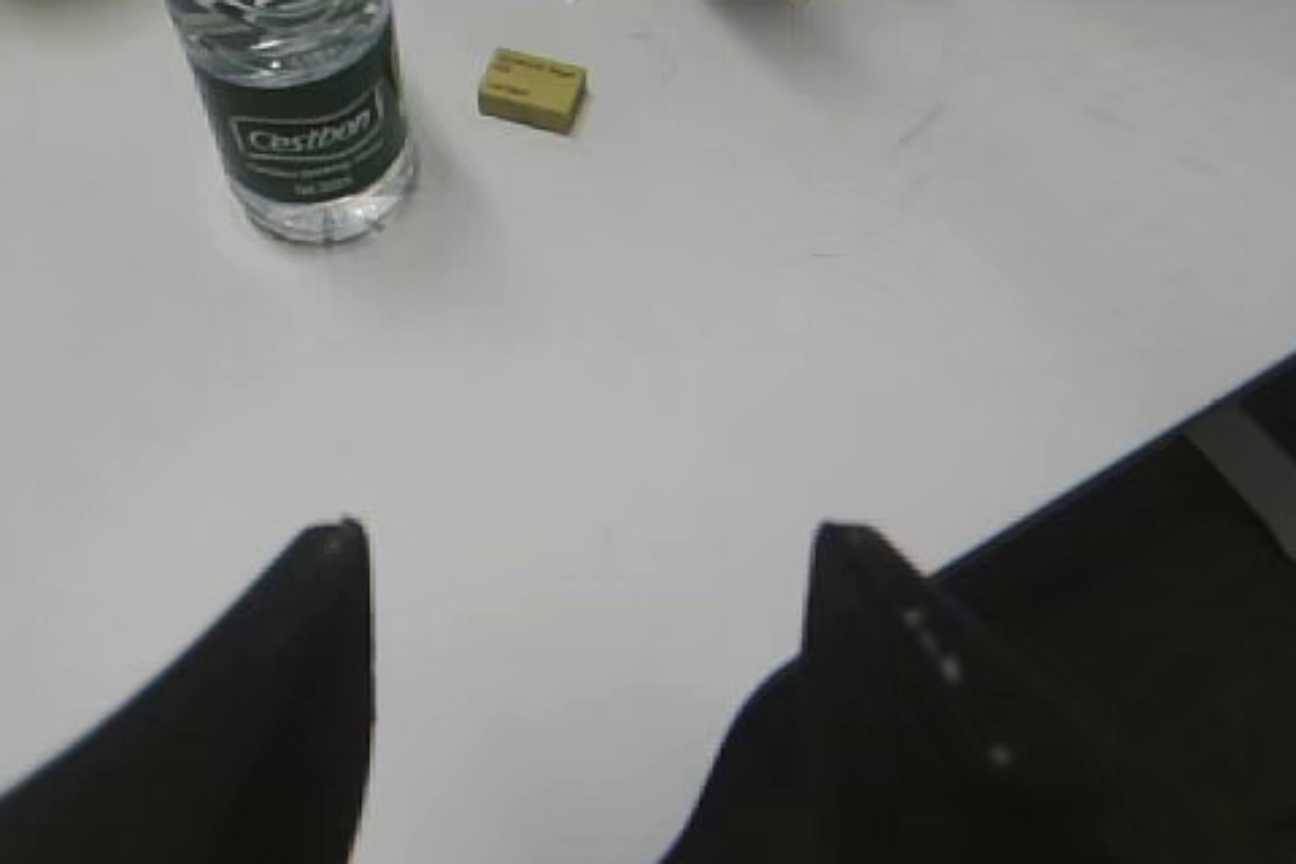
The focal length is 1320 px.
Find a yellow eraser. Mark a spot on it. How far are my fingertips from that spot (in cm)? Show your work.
Where the fingertips would meet: pixel (584, 652), depth ≈ 12.0 cm
Yellow eraser: pixel (538, 93), depth ≈ 43.5 cm
Forward = object depth − fingertip depth = 43.5 − 12.0 = 31.5 cm
Right of the fingertips ≈ -0.8 cm
Down from the fingertips ≈ -9.0 cm
Total distance = √(forward² + right² + down²) = √(31.5² + (-0.8)² + (-9.0)²) = 32.8 cm
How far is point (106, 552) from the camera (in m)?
0.359
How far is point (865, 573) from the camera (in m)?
0.105
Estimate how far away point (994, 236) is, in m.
0.414
